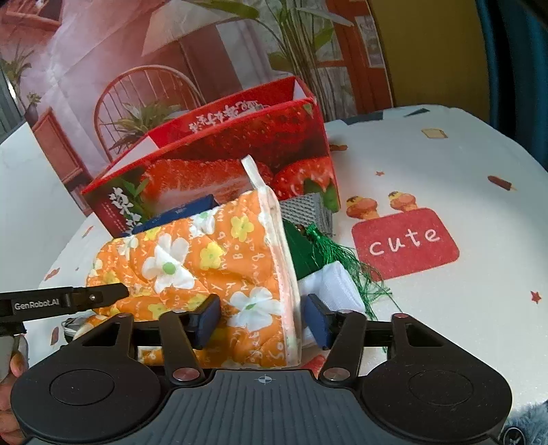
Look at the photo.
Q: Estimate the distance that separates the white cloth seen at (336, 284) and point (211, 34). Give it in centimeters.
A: 65.6cm
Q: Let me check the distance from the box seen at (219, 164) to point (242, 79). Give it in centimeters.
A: 47.6cm
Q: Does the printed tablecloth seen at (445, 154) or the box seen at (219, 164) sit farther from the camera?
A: the printed tablecloth
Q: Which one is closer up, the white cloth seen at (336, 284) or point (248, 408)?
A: point (248, 408)
